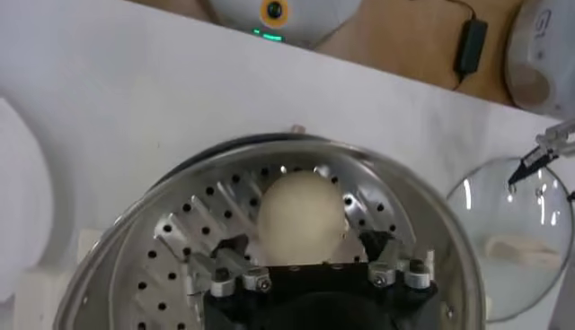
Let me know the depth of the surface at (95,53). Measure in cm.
33.3 cm
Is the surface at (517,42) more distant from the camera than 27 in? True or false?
true
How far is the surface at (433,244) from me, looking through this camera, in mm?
264 mm
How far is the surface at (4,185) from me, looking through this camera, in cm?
32.7 cm
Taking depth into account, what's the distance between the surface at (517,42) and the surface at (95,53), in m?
1.535 m
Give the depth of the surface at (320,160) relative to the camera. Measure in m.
0.254 m
